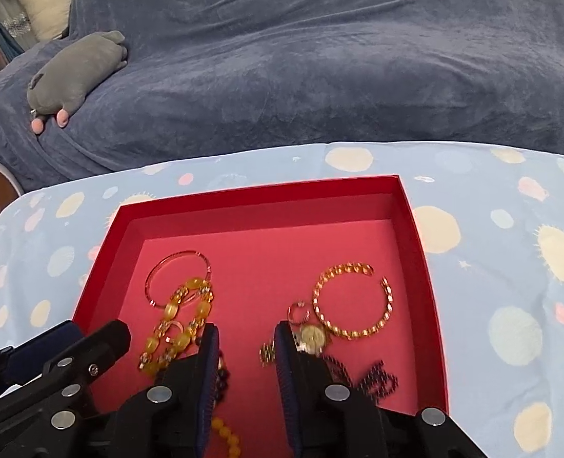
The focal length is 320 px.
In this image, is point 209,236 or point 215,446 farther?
point 209,236

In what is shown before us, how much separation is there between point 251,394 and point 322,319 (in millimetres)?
69

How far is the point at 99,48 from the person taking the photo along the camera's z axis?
872 mm

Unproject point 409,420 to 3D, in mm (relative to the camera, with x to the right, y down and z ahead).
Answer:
(35, 48, 67)

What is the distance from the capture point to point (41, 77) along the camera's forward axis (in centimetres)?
73.3

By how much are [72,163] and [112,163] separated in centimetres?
16.2

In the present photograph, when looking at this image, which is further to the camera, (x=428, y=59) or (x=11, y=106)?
(x=11, y=106)

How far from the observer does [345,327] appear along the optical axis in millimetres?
206

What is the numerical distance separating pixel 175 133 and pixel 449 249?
719 millimetres

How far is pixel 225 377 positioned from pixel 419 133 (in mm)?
697

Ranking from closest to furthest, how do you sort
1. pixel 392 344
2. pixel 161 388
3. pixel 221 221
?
pixel 161 388
pixel 392 344
pixel 221 221

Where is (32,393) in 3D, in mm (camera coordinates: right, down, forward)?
(-79, 52, 68)

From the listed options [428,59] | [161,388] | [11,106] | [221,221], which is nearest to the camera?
[161,388]

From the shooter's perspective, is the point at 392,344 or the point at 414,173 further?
the point at 414,173

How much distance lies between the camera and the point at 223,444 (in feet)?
0.536

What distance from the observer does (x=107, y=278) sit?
23.4cm

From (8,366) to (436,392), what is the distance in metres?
0.217

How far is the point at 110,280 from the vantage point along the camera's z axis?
0.777 ft

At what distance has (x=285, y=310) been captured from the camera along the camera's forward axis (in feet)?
0.735

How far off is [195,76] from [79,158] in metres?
0.440

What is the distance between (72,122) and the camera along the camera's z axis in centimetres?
79.5

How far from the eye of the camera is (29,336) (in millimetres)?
240

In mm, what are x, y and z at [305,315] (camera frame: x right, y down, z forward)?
(18, 61, 219)
